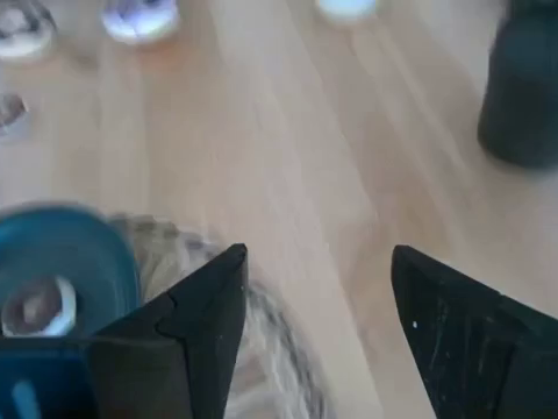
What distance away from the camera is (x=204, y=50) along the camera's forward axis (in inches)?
17.44

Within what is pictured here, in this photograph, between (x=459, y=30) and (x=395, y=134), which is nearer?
(x=395, y=134)

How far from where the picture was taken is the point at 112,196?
1.149 ft

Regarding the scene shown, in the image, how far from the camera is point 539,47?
0.908ft

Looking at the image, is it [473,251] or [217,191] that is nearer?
[473,251]

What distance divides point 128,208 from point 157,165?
0.05 m

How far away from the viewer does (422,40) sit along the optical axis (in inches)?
16.51

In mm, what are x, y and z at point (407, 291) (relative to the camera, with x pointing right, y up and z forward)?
(32, -21, 95)

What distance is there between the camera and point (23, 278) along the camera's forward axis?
11.74 inches

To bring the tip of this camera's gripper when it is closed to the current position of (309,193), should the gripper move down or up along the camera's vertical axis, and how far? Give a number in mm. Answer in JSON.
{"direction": "up", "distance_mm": 33}

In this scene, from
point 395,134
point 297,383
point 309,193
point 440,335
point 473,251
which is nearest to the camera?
point 440,335

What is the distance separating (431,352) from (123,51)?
0.49 metres

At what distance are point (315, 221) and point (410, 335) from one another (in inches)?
8.90

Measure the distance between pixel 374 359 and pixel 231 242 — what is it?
0.14 m

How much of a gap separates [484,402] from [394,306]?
0.22m

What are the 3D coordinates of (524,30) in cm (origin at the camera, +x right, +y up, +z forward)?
(19.0, 13.8, 28.5)

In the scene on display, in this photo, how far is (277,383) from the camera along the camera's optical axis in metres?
0.25

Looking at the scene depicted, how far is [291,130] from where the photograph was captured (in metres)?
0.37

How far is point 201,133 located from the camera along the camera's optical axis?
379 mm

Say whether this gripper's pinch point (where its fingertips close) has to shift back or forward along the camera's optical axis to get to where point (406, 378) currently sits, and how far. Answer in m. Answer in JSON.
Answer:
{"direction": "forward", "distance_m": 0.144}

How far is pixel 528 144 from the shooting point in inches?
11.40

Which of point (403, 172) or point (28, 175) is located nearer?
point (403, 172)

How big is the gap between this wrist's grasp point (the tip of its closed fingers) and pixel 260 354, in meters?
0.18

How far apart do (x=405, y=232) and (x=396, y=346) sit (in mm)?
91

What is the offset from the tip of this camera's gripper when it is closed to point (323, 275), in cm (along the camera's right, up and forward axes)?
(2.4, -3.3, 18.5)

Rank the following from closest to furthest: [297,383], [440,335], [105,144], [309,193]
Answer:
[440,335] < [297,383] < [309,193] < [105,144]

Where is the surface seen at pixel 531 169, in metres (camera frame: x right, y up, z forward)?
(0.215, 0.034, 0.315)
